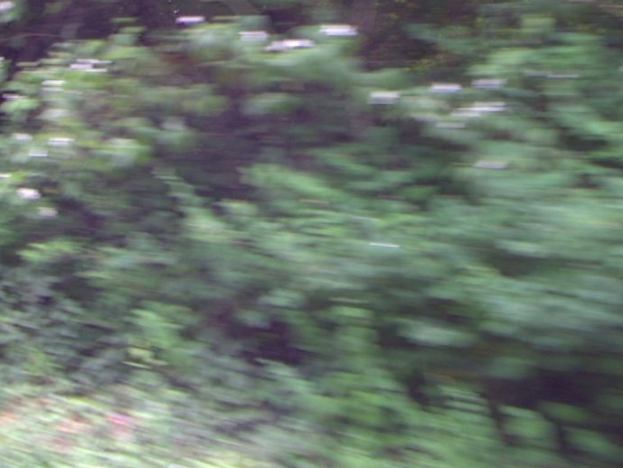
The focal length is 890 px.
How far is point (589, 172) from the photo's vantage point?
3.22 metres

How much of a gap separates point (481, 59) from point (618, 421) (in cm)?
134

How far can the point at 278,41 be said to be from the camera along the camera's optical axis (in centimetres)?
314

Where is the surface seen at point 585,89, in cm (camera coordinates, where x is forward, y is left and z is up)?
(342, -95, 49)

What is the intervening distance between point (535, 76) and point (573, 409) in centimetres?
110

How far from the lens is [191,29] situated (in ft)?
10.7

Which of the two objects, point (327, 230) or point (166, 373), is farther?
point (166, 373)

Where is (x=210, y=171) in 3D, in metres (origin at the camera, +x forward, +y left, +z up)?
(4.06, 0.47, 0.27)

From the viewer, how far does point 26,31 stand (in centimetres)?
479

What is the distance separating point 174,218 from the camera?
3918 millimetres

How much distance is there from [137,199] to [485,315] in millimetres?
1579

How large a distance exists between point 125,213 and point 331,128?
2.78 feet

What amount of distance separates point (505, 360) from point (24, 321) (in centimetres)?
246

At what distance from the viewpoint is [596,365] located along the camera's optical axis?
110 inches

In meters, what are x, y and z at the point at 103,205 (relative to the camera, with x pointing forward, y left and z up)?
(3.60, 0.86, 0.12)

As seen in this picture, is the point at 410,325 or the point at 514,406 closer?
the point at 410,325

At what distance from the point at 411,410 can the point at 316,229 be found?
66cm

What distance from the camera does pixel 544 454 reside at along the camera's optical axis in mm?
2763

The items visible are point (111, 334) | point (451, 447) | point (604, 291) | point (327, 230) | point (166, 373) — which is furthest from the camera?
point (111, 334)

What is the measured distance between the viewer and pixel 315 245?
3.05m

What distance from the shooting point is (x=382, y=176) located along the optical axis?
130 inches

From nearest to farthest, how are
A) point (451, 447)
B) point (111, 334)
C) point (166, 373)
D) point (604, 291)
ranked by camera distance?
1. point (604, 291)
2. point (451, 447)
3. point (166, 373)
4. point (111, 334)
